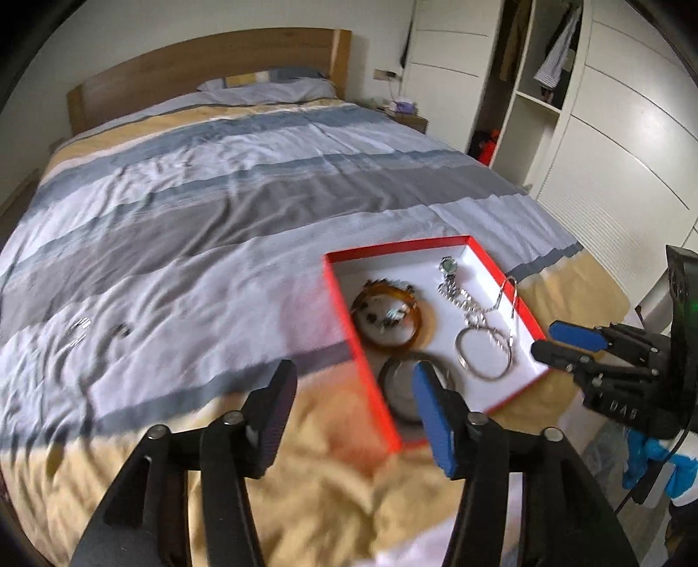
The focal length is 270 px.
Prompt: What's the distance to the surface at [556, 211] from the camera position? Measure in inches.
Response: approx. 38.0 in

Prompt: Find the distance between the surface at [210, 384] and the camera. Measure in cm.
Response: approx. 20.4 cm

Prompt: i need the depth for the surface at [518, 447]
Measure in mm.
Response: approx. 64 mm

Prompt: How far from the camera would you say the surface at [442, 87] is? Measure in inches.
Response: approx. 49.7 in

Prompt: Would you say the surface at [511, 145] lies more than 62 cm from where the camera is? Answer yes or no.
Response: yes

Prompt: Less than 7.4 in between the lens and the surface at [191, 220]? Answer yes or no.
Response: no

